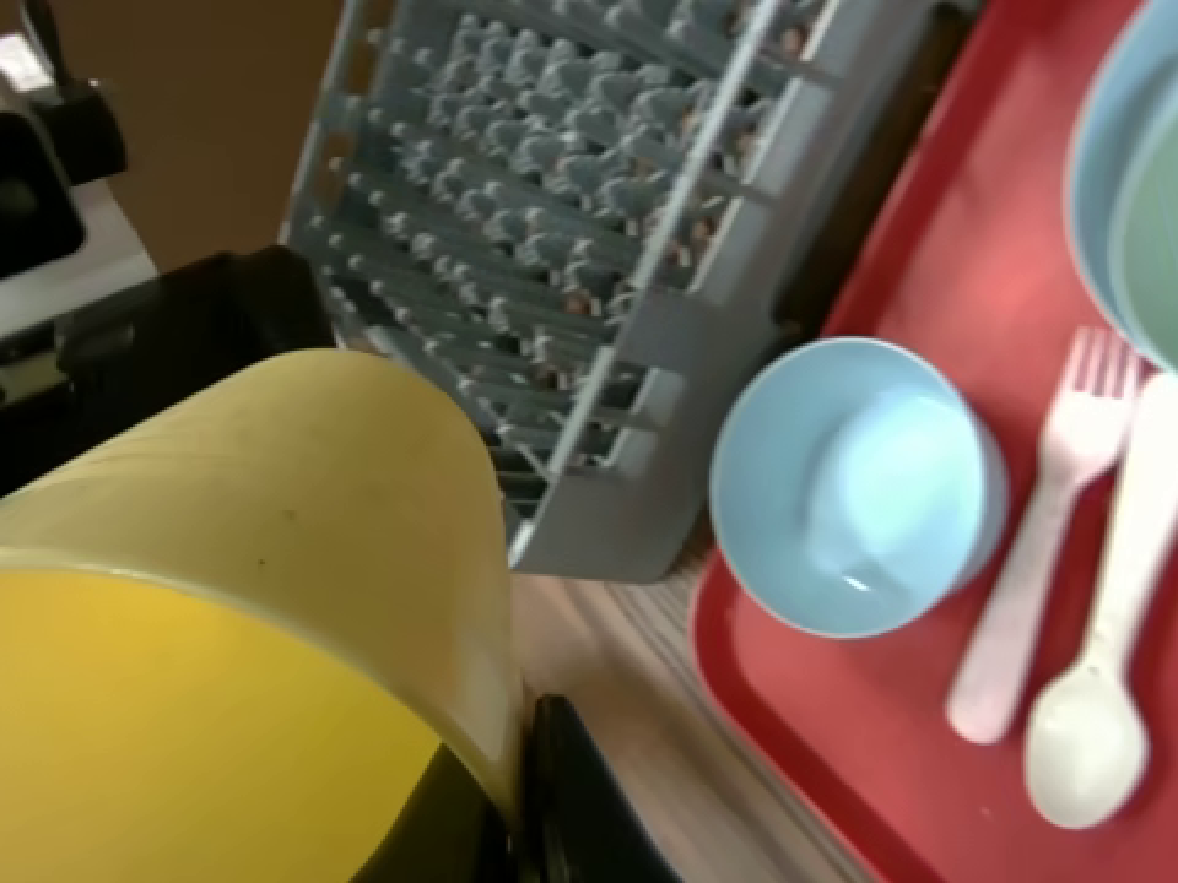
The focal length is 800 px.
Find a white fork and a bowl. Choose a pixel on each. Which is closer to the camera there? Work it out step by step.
White fork: at (1078, 445), depth ≈ 28.1 cm
Bowl: at (855, 467), depth ≈ 35.7 cm
Depths: 28.1 < 35.7
Closer to the camera: white fork
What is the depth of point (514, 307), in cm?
49.3
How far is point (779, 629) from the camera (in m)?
0.381
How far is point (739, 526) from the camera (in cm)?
35.9
